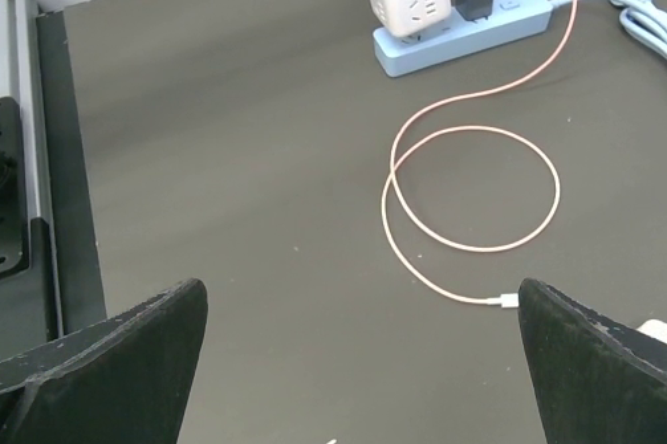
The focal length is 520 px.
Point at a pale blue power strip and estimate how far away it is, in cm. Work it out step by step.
Pixel: (521, 15)
Edges: (376, 56), (551, 5)
Size in pixels = √((551 − 376)² + (56 − 5)²) = 182 px
Real size ≈ 17.6 cm
Depth = focal length × real size ÷ size in pixels = 520 × 17.6 ÷ 182 = 50.3 cm
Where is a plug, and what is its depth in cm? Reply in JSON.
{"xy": [415, 4], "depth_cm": 41.7}
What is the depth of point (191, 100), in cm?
48.4
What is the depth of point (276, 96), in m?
0.482
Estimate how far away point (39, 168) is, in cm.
44.6
